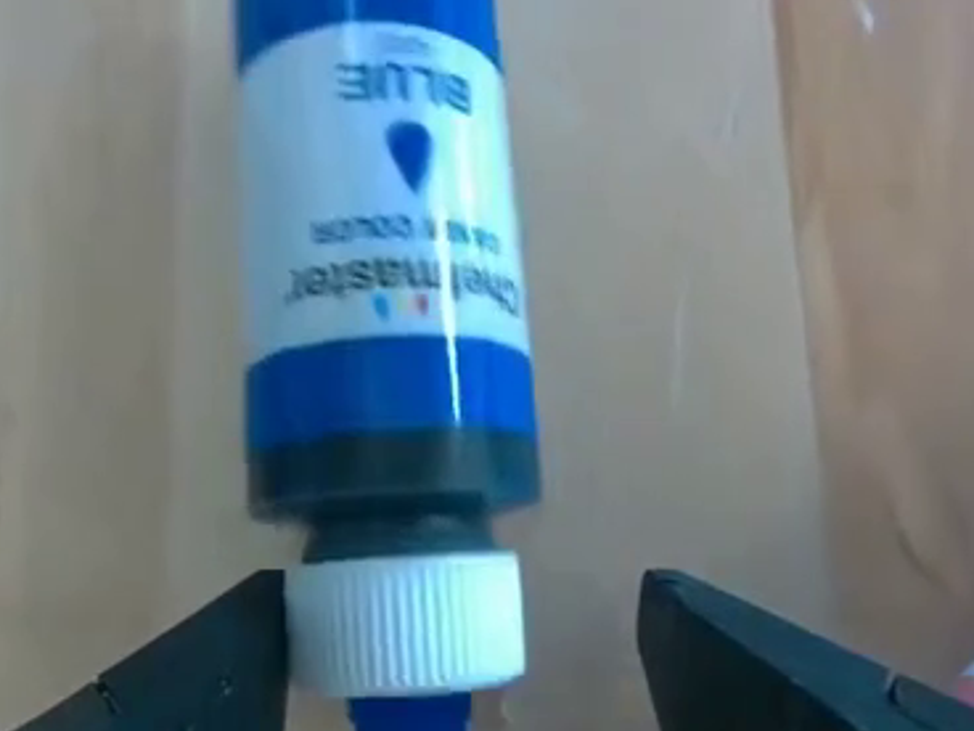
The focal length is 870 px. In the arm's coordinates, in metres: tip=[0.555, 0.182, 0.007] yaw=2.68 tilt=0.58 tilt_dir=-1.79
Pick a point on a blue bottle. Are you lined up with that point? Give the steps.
Blue bottle: at (393, 411)
Spot straight below the gripper: (489, 621)
Offset right in the picture: about -0.008 m
Offset up in the picture: about 0.020 m
Picture right, in the arm's axes = (cos(yaw), sin(yaw)) = (cos(2.68), sin(2.68)) = (-0.895, 0.445)
Picture up, in the arm's axes = (-sin(yaw), cos(yaw)) = (-0.445, -0.895)
Move = offset right * picture right + offset up * picture up = -0.008 * (-0.895, 0.445) + 0.020 * (-0.445, -0.895) = (-0.002, -0.021) m
Goal = tip + move = (0.555, 0.182) + (-0.002, -0.021) = (0.553, 0.161) m
Length of the move = sqrt((-0.002)^2 + (-0.021)^2) = 0.021 m
Lined up (within 0.02 m)? 0.021 >= 0.02, so no
